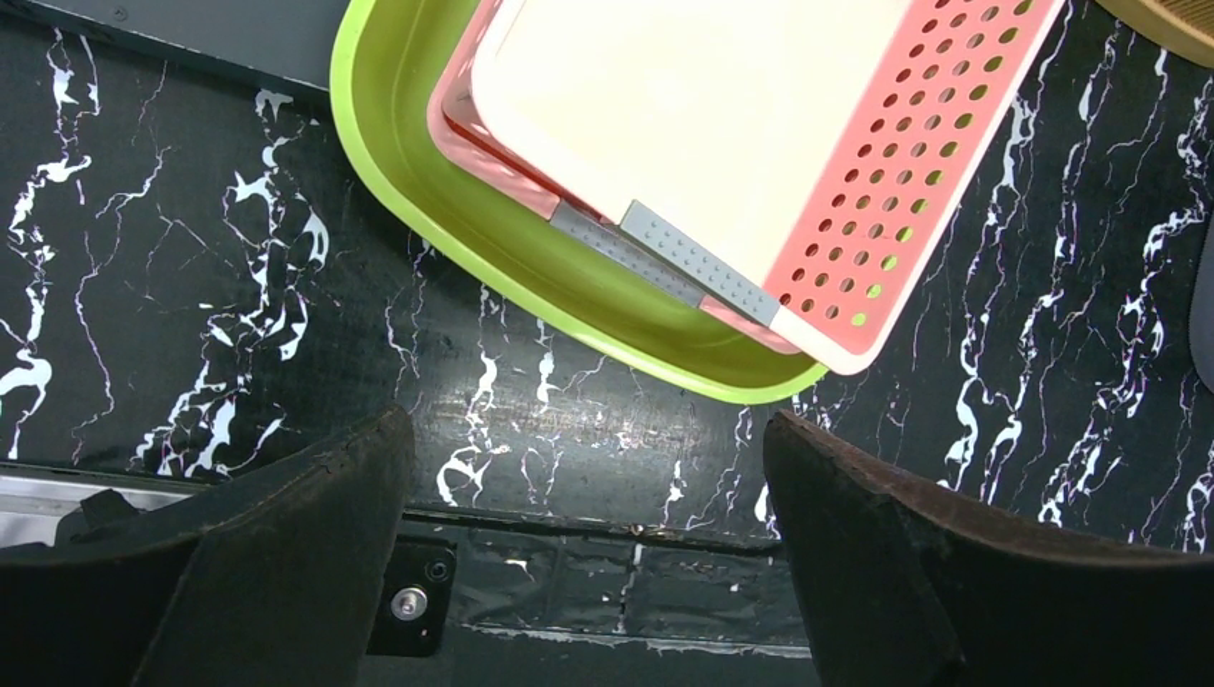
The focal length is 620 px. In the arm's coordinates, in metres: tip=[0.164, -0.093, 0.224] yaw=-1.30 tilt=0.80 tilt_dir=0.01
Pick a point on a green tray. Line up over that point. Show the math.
Green tray: pixel (617, 304)
Spot straight below the gripper: (494, 339)
Offset right in the picture ≈ 0.071 m
Offset up in the picture ≈ 0.020 m
Picture right, in the arm's axes = (cos(yaw), sin(yaw)) = (cos(-1.30), sin(-1.30)) = (0.267, -0.964)
Picture up, in the arm's axes = (-sin(yaw), cos(yaw)) = (0.964, 0.267)
Move = offset right × picture right + offset up × picture up = 0.071 × (0.267, -0.964) + 0.020 × (0.964, 0.267) = (0.038, -0.063) m
New position = tip + move = (0.164, -0.093) + (0.038, -0.063) = (0.202, -0.156) m
Distance to move = √(0.038² + (-0.063)²) = 0.074 m
Lined up to begin with (within 0.02 m)? 0.074 ≥ 0.02, so no
